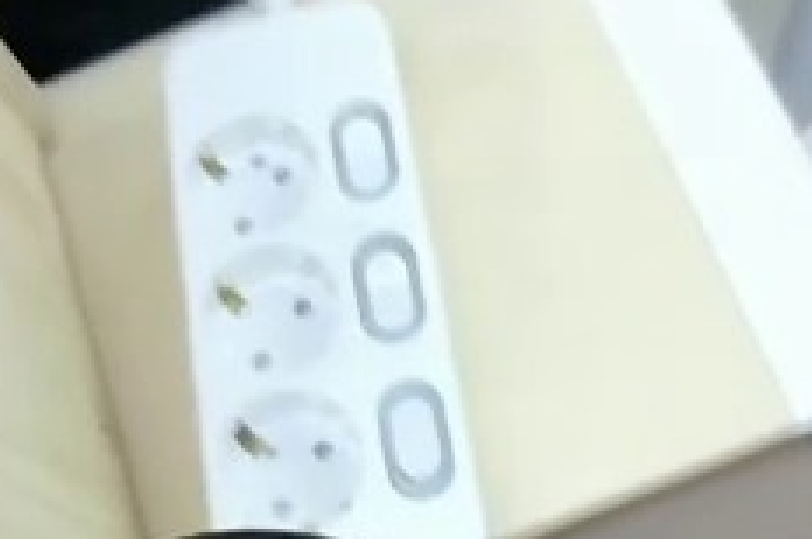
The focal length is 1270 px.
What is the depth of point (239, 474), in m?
0.326
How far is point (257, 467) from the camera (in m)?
0.326
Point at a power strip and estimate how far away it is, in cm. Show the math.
Position in the image: (323, 313)
Opposite edges: (186, 335), (442, 294)
Size in the image = sqrt((442 - 186)^2 + (335 - 294)^2) = 259 px
Actual size ≈ 7.2 cm
Depth = focal length * actual size / size in the image = 1270 * 7.2 / 259 = 35.3 cm
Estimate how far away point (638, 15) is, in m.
0.397
